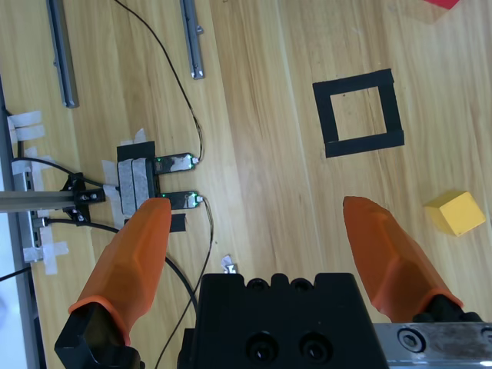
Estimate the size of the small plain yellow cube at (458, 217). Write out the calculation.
Actual size ≈ 5.0 cm
Edge pixels: (445, 194), (466, 231)
Size in the image = √((466 − 445)² + (231 − 194)²) = 43 px
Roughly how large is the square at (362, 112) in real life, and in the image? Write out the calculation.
Actual size ≈ 10.1 cm
Edge pixels: (320, 121), (397, 106)
Size in the image = √((397 − 320)² + (121 − 106)²) = 78 px
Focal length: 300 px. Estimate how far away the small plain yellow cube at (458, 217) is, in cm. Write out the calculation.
Depth = focal length × actual size / size in the image = 300 × 5.0 / 43 = 34.9 cm
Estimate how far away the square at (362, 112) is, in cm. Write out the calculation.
Depth = focal length × actual size / size in the image = 300 × 10.1 / 78 = 38.8 cm
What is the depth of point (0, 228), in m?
0.436
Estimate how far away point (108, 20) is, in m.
0.429
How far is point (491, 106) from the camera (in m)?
0.380
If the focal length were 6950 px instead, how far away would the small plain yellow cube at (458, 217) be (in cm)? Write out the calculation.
Depth = focal length × actual size / size in the image = 6950 × 5.0 / 43 = 808.1 cm
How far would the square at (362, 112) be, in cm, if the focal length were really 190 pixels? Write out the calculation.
Depth = focal length × actual size / size in the image = 190 × 10.1 / 78 = 24.6 cm
